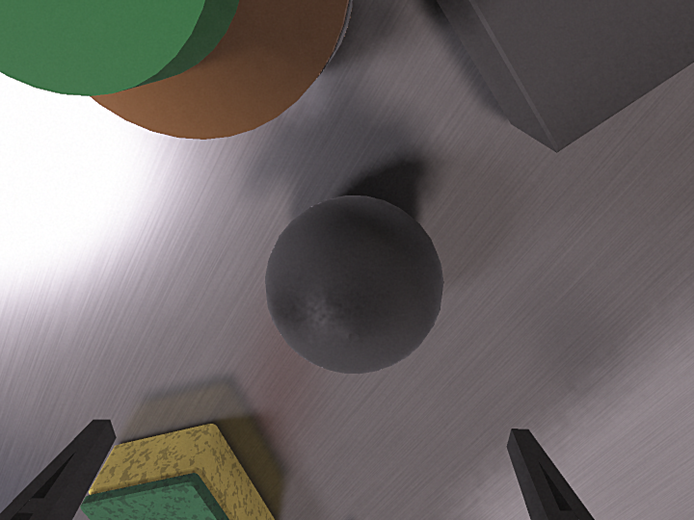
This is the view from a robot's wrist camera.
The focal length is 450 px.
Input: Check which of the ball at 354,284 and the spot at 568,159 is farther from the camera.
Output: the spot at 568,159
Input: Give me the depth of the sponge at 174,481.
Output: 18.9 cm
Input: Give me the range from the camera to the spot at 6,326.
Output: 19.2 cm
Input: Can you tell how far the spot at 467,297 is from the camera?
Output: 18.2 cm
Input: Is the spot at 385,103 further away from the camera than the spot at 446,491?
Output: no
Input: The spot at 19,284 vs the spot at 16,401: is the first one nearer the camera?
Output: yes
Input: Work out how far the ball at 354,284 is from the sponge at 174,481.
Output: 13.3 cm
